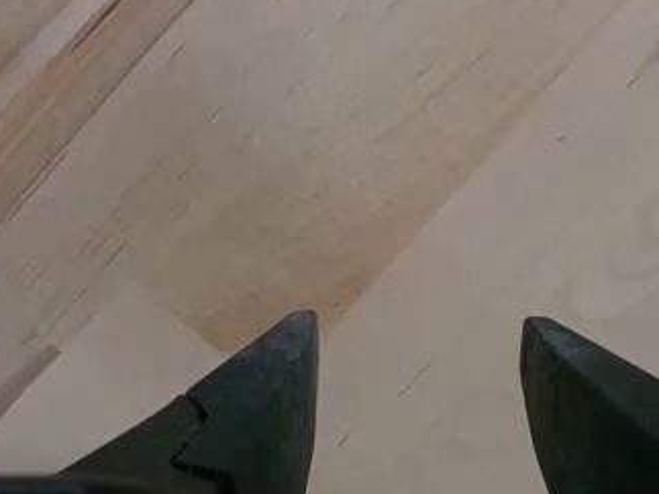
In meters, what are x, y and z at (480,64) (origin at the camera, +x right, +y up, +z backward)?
(0.038, 0.046, -0.162)

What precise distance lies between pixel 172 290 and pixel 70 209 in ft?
0.094

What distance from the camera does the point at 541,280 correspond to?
0.172 meters

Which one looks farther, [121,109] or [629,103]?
[629,103]

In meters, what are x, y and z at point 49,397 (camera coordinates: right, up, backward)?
(-0.063, -0.034, -0.154)

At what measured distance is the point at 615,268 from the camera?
0.176m

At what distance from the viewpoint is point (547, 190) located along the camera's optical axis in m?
0.169

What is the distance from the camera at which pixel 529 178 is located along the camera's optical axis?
16.8 cm

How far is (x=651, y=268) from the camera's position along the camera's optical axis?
7.00 inches

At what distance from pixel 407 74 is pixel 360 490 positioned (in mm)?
106

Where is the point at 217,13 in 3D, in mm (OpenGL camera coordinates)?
(-25, 53, -150)

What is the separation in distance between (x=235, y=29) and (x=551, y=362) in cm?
10.3

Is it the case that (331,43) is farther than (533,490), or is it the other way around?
(533,490)

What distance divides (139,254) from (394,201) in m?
0.061

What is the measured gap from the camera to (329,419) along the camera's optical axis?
0.548 ft

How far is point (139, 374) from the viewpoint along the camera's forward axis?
157mm

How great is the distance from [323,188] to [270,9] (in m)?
0.043

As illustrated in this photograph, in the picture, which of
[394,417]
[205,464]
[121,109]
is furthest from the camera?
[394,417]

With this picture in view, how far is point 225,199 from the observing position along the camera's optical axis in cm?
15.6

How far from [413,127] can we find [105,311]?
0.084m

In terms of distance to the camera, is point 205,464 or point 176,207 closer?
point 205,464

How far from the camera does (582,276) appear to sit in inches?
6.86

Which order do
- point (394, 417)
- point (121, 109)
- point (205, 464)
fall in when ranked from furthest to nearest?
point (394, 417), point (121, 109), point (205, 464)
